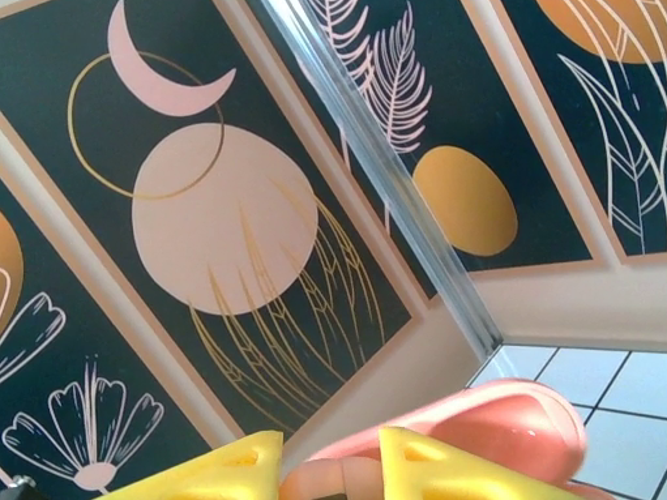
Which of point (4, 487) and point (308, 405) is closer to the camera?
point (4, 487)

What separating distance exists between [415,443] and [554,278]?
2.253 feet

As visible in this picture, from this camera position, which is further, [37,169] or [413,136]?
[413,136]

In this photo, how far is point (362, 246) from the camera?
0.78 m

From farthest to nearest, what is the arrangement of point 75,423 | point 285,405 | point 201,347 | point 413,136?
1. point 413,136
2. point 285,405
3. point 201,347
4. point 75,423

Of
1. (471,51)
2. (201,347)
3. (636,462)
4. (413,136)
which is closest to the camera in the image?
(636,462)

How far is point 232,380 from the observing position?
0.66m

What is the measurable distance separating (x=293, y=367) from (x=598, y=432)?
37.3cm

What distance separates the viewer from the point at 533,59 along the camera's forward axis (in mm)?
551

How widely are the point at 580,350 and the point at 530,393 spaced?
2.189 feet

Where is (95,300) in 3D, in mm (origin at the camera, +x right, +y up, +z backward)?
(-275, -59, -586)

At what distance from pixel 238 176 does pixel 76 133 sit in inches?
7.93

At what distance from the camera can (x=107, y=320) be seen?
1.934ft

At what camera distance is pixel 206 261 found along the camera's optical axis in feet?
2.16

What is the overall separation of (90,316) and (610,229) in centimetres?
60.8

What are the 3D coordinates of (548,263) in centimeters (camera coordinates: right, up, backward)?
(28.8, -1.8, -69.5)

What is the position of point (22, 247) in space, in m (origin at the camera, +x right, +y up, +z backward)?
(-0.341, 0.003, -0.554)

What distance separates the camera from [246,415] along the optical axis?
65.7 centimetres

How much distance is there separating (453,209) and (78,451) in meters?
0.58

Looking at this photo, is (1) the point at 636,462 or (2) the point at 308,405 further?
(2) the point at 308,405

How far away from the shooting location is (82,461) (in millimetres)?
556

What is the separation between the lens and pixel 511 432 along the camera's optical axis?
0.316ft

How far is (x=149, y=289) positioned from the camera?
618 mm
